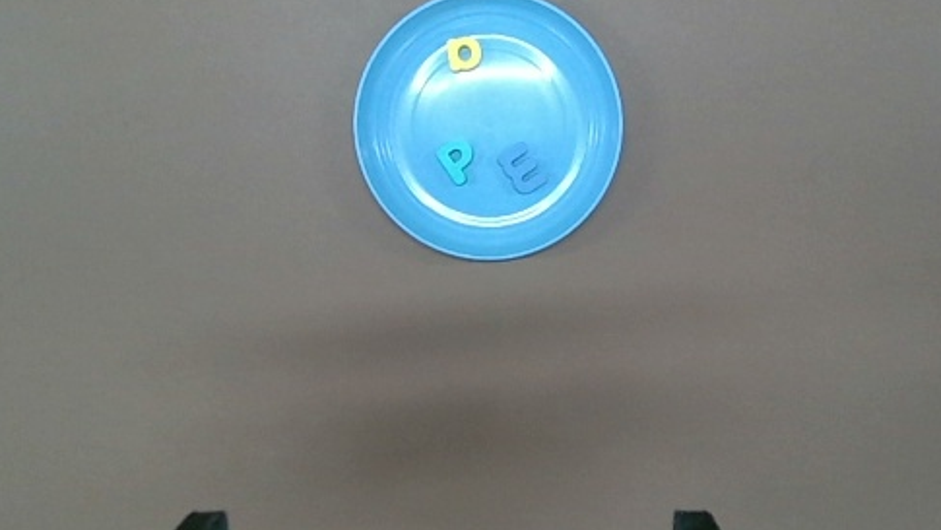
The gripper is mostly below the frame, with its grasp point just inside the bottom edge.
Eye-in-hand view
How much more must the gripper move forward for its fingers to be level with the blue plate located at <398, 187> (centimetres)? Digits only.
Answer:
40.7
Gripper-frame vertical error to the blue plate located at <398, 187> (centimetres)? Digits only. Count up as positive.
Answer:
6.9
